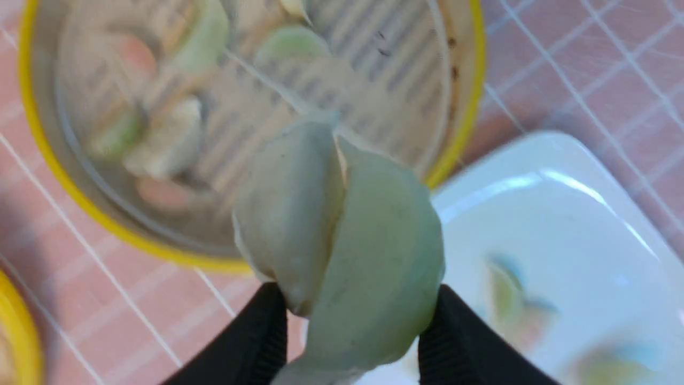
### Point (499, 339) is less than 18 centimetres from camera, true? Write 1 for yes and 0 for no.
1

